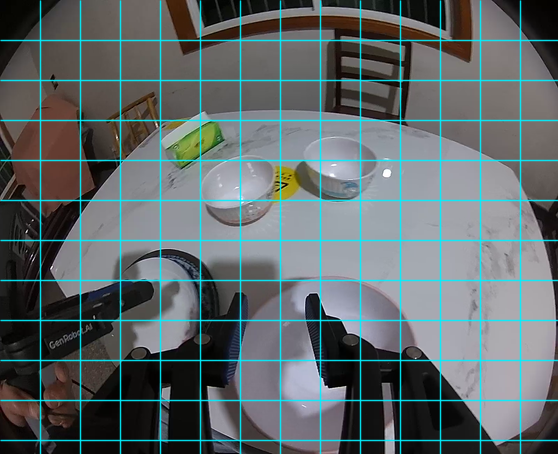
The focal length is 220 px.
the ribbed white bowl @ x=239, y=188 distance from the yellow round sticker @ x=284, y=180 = 0.082 m
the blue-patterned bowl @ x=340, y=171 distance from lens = 0.358 m
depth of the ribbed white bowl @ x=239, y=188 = 0.353 m
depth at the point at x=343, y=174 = 0.357 m
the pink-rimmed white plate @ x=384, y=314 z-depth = 0.161 m
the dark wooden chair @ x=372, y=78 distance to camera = 0.669 m
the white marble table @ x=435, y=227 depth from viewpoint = 0.271 m
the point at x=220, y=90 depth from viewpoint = 1.004 m
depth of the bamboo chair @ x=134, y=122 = 1.086 m
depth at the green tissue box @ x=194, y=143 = 0.429 m
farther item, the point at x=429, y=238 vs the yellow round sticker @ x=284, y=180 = The yellow round sticker @ x=284, y=180
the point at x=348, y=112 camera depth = 0.822 m
